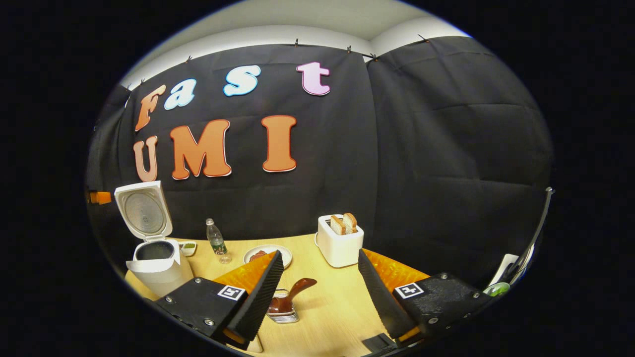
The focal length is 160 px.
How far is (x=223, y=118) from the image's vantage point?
617 mm

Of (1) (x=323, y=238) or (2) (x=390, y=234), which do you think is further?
(2) (x=390, y=234)

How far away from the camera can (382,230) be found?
0.886 metres

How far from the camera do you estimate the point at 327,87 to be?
737 millimetres

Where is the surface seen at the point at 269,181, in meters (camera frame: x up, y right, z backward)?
(0.003, -0.244, -0.754)

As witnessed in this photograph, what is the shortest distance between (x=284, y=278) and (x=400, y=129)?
3.142 feet

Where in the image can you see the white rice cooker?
(158, 271)

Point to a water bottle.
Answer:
(217, 242)

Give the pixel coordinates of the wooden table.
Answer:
(327,307)

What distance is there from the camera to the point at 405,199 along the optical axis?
0.754 meters

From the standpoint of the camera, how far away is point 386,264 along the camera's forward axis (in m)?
0.104

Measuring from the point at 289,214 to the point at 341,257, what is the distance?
40.9 cm

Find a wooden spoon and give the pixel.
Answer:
(293,291)

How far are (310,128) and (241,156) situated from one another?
1.226 feet

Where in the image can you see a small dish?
(188, 247)

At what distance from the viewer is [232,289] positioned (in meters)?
0.063

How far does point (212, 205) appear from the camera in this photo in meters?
0.678

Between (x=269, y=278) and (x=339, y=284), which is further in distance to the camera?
(x=339, y=284)

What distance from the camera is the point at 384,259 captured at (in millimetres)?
112

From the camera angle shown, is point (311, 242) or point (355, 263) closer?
point (355, 263)

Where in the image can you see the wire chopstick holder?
(284, 315)

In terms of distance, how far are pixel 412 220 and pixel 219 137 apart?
1087 millimetres

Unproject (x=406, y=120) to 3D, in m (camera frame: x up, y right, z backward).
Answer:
(0.378, 0.466, -0.701)
